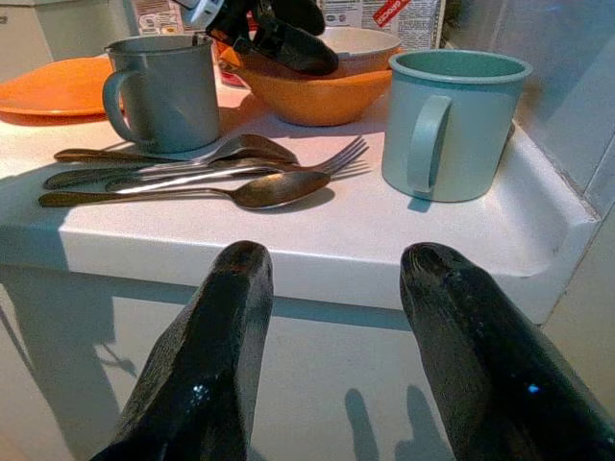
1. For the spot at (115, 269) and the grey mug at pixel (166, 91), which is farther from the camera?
The grey mug at pixel (166, 91)
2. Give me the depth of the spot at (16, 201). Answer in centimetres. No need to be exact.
~26 cm
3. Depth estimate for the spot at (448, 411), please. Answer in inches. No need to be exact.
~3 in
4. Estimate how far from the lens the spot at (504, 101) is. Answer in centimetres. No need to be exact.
~22 cm
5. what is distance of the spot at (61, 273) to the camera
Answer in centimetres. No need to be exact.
~26 cm
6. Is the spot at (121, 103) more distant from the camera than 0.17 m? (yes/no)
Yes
